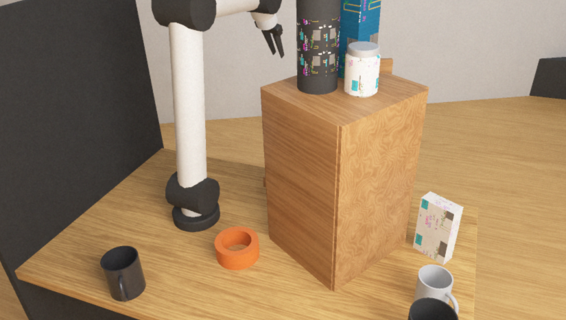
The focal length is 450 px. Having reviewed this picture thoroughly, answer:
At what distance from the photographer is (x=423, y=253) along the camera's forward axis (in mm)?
1153

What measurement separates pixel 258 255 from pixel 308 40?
55.5cm

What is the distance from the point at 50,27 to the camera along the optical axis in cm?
112.2

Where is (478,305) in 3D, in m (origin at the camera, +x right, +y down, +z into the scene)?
(0.794, 0.590, 1.834)

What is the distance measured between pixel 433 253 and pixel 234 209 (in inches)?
22.23

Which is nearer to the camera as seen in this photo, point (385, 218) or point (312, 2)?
point (312, 2)

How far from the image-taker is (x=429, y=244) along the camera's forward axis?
112.6 cm

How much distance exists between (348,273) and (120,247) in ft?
1.773

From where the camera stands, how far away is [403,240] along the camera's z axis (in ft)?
3.856

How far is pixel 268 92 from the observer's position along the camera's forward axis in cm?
97.3

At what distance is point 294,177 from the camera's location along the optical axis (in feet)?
3.312

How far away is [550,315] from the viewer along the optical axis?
178.1 cm

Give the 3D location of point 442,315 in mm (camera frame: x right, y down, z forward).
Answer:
(321, 313, 908)

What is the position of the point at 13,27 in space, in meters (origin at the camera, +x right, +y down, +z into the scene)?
(-0.611, -0.301, 1.030)

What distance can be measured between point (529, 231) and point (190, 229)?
175.1 cm

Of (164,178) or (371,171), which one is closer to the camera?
(371,171)

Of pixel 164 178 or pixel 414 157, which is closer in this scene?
pixel 414 157

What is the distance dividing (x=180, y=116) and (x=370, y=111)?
0.491 metres

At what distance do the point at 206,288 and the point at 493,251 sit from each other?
5.064ft

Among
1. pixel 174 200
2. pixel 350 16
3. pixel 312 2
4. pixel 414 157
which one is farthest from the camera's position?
pixel 174 200

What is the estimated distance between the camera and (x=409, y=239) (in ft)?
3.943

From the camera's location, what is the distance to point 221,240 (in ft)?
3.777

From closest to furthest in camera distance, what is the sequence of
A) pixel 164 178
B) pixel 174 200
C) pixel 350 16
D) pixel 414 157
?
pixel 350 16, pixel 414 157, pixel 174 200, pixel 164 178
